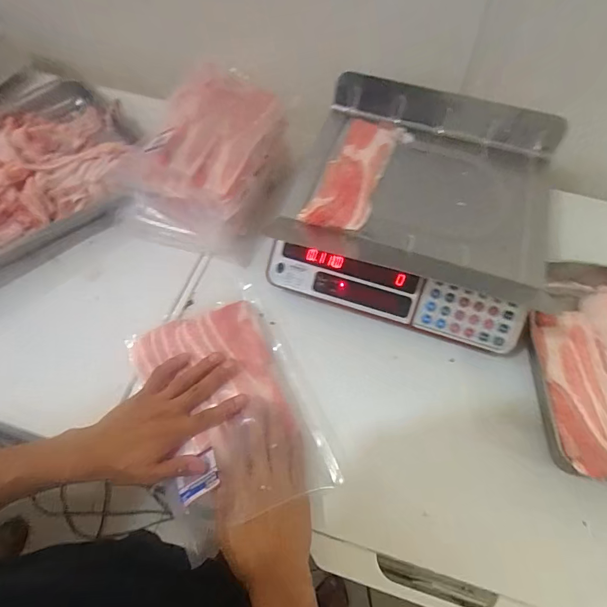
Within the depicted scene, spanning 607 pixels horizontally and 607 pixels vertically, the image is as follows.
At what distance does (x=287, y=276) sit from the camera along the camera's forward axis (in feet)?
1.89

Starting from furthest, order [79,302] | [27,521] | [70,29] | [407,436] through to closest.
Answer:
[70,29] → [79,302] → [407,436] → [27,521]

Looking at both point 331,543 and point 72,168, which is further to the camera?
point 72,168

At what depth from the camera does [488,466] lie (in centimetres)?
51.0

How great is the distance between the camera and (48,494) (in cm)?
43.2

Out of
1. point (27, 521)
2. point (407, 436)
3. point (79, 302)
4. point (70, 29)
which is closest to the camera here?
point (27, 521)

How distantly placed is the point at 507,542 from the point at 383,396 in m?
0.21

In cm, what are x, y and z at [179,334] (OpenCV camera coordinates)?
(-17.0, 4.3, 55.5)

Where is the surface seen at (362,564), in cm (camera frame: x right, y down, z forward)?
(6.5, 28.9, 44.8)

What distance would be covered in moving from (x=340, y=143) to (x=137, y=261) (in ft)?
1.18

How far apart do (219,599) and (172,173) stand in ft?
1.77

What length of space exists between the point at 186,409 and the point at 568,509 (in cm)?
46.7

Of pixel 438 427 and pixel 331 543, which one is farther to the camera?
pixel 438 427

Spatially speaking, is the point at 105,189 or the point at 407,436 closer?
the point at 407,436

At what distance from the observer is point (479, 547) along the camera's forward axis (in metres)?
0.46

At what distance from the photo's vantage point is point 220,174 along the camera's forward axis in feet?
1.99

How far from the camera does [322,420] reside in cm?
52.9

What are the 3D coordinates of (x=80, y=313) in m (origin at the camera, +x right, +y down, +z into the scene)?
(-0.327, 0.015, 0.595)

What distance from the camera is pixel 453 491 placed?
0.49 metres

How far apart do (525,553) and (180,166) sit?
658mm

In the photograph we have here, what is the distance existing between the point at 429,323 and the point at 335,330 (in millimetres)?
129

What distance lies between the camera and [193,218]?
0.62 meters

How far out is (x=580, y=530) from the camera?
461 mm
